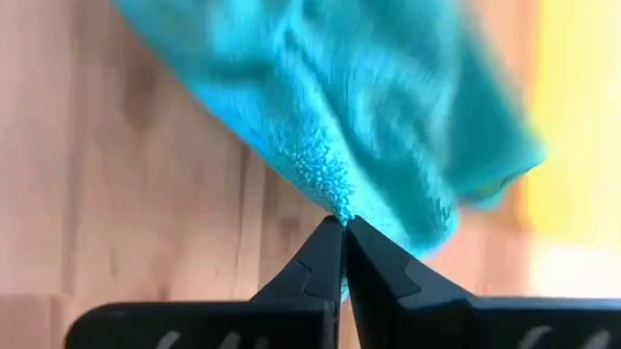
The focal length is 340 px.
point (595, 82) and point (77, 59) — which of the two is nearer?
point (77, 59)

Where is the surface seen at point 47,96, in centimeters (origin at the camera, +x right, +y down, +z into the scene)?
(-12.8, -3.8, 16.3)

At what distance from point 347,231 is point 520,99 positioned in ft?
0.592

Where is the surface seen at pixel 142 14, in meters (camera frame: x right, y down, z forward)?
(-0.081, -0.077, 0.162)

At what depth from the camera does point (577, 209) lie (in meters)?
0.217

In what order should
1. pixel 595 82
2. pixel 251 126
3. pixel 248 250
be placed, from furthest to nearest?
pixel 595 82, pixel 248 250, pixel 251 126

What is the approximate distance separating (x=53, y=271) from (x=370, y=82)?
18.0cm

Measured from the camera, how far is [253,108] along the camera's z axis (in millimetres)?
148

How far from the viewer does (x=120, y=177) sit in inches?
6.61

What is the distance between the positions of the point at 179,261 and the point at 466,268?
0.163 meters

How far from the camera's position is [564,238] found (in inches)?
8.45

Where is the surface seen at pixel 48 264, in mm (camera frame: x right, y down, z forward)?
(-126, 43, 161)

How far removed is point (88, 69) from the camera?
6.55 inches

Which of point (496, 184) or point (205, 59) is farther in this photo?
point (496, 184)

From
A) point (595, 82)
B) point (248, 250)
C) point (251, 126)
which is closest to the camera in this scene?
point (251, 126)

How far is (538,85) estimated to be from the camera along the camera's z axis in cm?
21.4

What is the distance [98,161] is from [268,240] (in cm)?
9.3

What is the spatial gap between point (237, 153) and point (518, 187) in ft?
0.559

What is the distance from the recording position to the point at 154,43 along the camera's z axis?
0.539 feet

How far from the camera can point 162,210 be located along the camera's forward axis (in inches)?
6.74

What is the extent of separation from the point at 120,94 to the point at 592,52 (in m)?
0.289

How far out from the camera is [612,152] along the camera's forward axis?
22.3 cm
